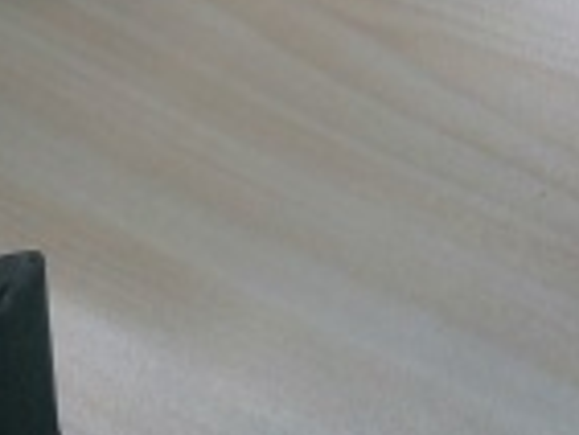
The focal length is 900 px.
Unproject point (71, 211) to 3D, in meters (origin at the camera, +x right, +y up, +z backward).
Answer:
(-0.037, 0.001, -0.154)

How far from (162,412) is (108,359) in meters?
0.012

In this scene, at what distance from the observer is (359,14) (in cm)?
17.7

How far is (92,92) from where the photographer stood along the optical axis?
0.168m

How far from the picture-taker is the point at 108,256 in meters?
0.148

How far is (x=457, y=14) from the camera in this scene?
176mm

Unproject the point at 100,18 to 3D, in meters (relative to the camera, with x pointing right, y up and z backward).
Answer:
(-0.037, 0.039, -0.178)

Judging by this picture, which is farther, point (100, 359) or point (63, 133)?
point (63, 133)

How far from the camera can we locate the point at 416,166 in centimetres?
15.7

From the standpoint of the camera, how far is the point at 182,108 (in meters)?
0.165

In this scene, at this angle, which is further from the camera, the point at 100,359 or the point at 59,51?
the point at 59,51

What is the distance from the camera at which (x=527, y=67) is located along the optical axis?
16.8cm

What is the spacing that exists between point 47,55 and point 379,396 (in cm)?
9.2

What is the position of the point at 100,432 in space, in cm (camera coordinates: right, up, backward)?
(-2.8, -3.2, -13.2)

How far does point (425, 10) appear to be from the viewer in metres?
0.177

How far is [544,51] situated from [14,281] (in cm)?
11.9

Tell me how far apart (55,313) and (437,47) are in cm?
8.6

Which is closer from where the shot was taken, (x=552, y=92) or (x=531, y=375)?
(x=531, y=375)

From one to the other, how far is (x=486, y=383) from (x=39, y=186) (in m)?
0.082

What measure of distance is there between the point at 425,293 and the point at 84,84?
75 millimetres

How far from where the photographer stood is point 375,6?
0.178 meters
